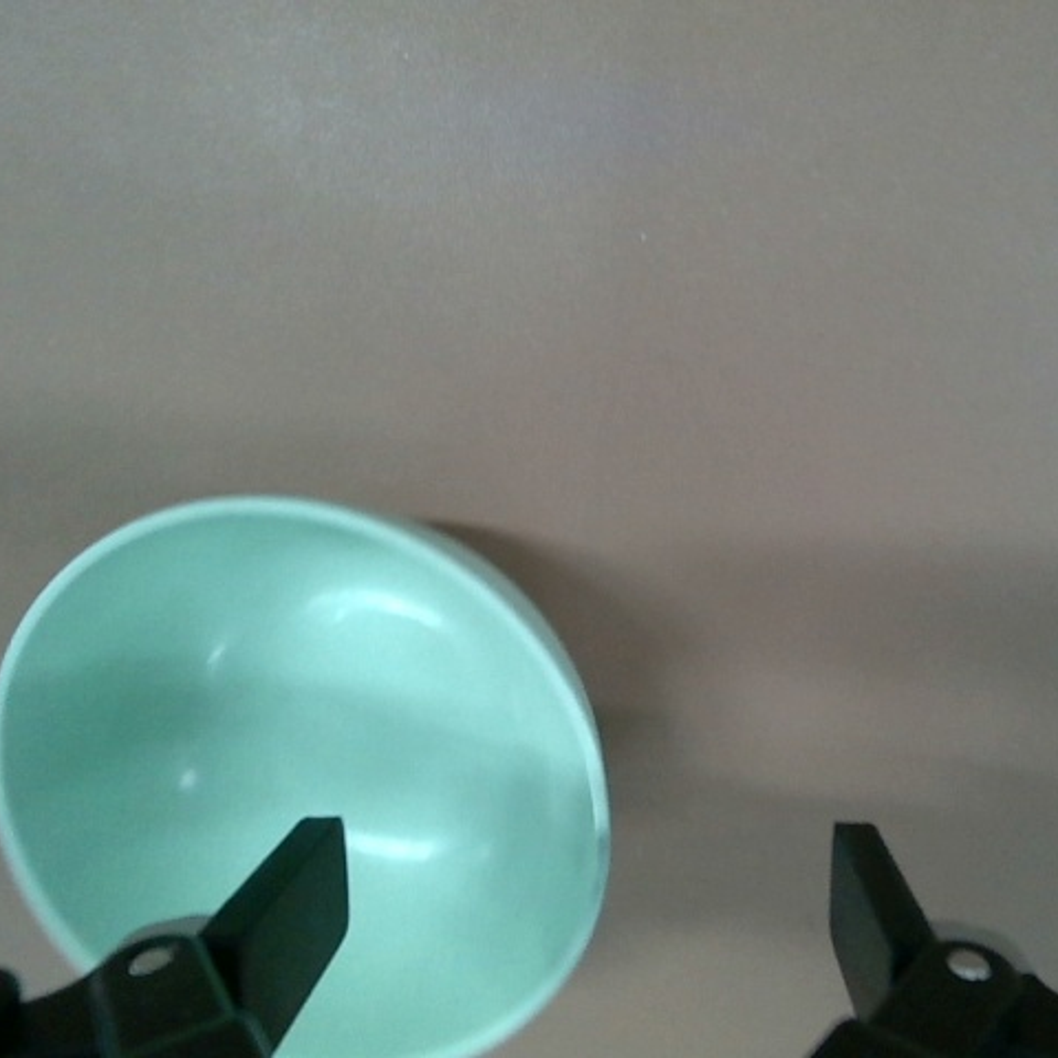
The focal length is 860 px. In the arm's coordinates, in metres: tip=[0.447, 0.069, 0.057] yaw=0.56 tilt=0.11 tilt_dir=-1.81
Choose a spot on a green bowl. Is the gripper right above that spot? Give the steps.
Green bowl: pixel (296, 772)
Going straight down, the gripper lands at: (611, 785)
Gap right in the picture ≈ -0.091 m
Gap up in the picture ≈ -0.017 m
Picture right, in the arm's axes = (cos(yaw), sin(yaw)) = (cos(0.56), sin(0.56)) = (0.847, 0.531)
Picture up, in the arm's axes = (-sin(yaw), cos(yaw)) = (-0.531, 0.847)
Move = gap right * picture right + gap up * picture up = -0.091 * (0.847, 0.531) + (-0.017) * (-0.531, 0.847) = (-0.068, -0.063) m
Goal = tip + move = (0.447, 0.069) + (-0.068, -0.063) = (0.379, 0.006) m
Length of the move = sqrt((-0.068)^2 + (-0.063)^2) = 0.093 m
Lined up (within 0.02 m)? 0.093 >= 0.02, so no
